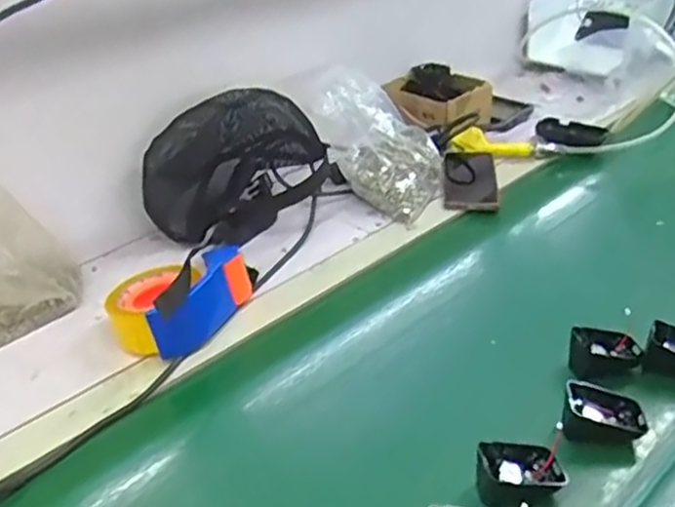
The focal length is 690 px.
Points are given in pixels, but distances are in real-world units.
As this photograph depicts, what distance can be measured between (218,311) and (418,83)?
0.656 m

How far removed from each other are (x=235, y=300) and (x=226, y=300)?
18mm

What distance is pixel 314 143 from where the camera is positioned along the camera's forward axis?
951 mm

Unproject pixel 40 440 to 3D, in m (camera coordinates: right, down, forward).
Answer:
(-0.281, 0.177, 0.653)

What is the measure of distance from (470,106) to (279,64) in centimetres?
90.7

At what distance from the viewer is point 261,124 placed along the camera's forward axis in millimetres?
961

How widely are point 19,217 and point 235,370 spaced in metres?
0.295

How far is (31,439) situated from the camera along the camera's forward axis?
0.653 m

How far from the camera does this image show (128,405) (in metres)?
0.669

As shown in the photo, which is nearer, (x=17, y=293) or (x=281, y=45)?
(x=17, y=293)

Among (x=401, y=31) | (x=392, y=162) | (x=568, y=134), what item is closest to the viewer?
(x=392, y=162)

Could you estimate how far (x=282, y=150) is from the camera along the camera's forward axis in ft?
3.220

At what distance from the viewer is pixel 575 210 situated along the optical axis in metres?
1.273

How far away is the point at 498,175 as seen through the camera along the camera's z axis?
1.080 metres

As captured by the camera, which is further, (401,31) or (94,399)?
(401,31)

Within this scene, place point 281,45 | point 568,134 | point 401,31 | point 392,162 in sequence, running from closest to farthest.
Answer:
point 392,162, point 568,134, point 401,31, point 281,45

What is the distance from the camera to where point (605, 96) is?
132.1 cm

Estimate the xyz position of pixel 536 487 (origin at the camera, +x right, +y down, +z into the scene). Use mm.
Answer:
(157, 184, 544)

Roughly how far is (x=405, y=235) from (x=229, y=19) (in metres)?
1.181

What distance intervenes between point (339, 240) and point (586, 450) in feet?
1.403

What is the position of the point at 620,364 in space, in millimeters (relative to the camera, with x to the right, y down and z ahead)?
(275, 108, 670)

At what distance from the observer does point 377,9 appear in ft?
5.492

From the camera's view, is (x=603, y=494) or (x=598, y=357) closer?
(x=603, y=494)
